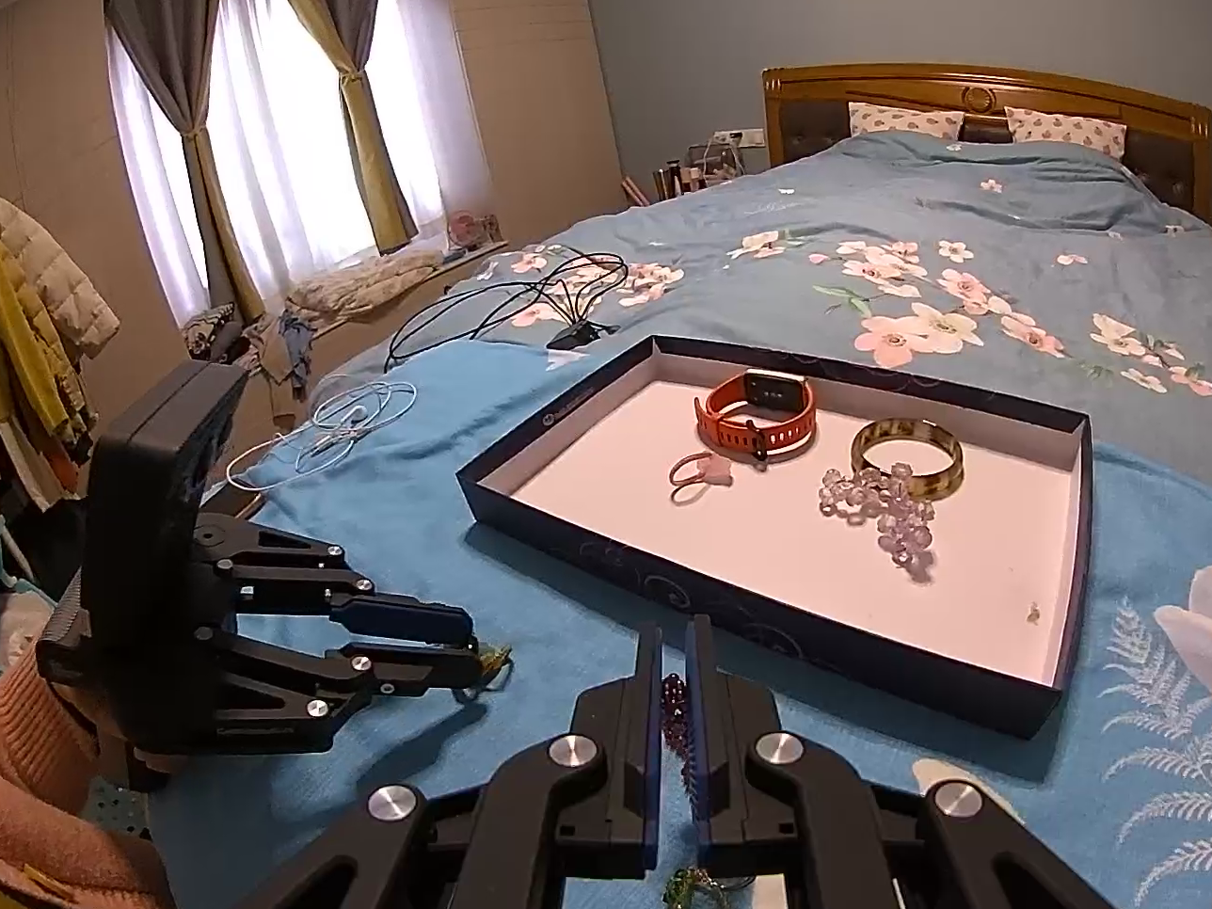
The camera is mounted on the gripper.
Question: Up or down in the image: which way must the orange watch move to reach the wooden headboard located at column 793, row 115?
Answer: up

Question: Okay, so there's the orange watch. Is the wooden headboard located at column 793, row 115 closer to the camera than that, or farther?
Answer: farther

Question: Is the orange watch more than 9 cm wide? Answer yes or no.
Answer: No

